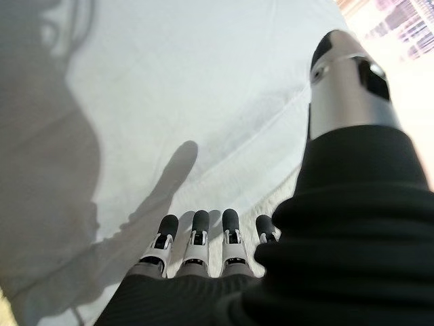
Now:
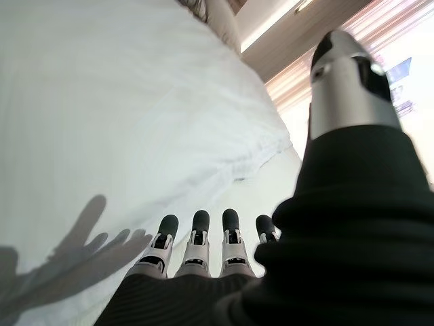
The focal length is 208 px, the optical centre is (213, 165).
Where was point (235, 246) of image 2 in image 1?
on the gripper
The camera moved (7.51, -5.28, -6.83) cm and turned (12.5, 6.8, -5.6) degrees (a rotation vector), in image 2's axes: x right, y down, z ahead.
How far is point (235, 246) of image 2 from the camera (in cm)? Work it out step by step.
Same point in image 1: it moves with the camera, so can't triangulate
Depth ≈ 10.3 cm
